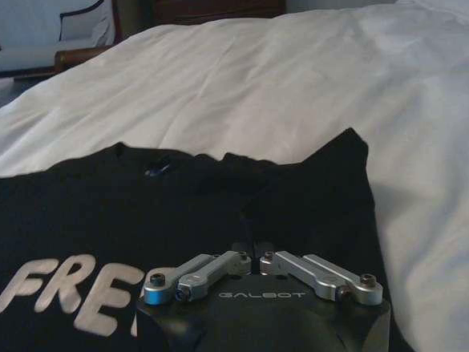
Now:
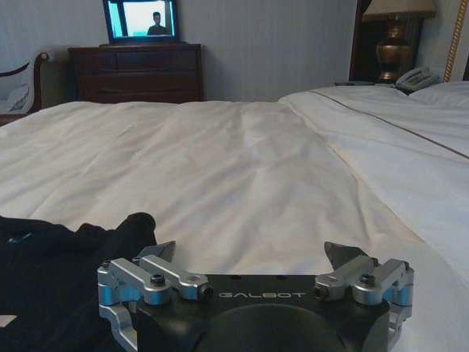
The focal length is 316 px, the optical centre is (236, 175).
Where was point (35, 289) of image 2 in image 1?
[198, 235]
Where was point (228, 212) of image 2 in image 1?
[409, 137]
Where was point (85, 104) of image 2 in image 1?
[171, 27]
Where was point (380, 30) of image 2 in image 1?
out of view
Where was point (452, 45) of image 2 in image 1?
out of view
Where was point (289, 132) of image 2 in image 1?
[448, 31]
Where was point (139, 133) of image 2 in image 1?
[245, 49]
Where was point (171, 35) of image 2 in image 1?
out of view
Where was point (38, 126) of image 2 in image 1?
[131, 53]
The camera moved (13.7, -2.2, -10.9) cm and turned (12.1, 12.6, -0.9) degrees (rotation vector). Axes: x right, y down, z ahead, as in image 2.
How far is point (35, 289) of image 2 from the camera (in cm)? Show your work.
Same point in image 1: (198, 235)
Lens distortion: small
Corrected for the turn = (198, 235) rotated by (-12.1, -12.6, 0.9) degrees = (117, 313)
Disparity in x = 117 − 35 = 82 px
Pixels from centre = 117 − 236 = -119 px
Depth = (focal length × move right − pixels from centre × move ahead) / disparity = (316 × 13.7 − (-119) × (-10.9)) / 82 = (4329.2 − 1297.1) / 82 = 3032.1 / 82 = 37.0 cm
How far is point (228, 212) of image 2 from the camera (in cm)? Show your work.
Same point in image 1: (409, 137)
Lens distortion: small
Corrected for the turn = (409, 137) rotated by (-12.1, -12.6, 0.9) degrees = (327, 207)
Disparity in x = 327 − 228 = 99 px
Pixels from centre = 327 − 236 = 91 px
Depth = (focal length × move right − pixels from centre × move ahead) / disparity = (316 × 13.7 − 91 × (-10.9)) / 99 = (4329.2 − (-991.9)) / 99 = 5321.1 / 99 = 53.7 cm
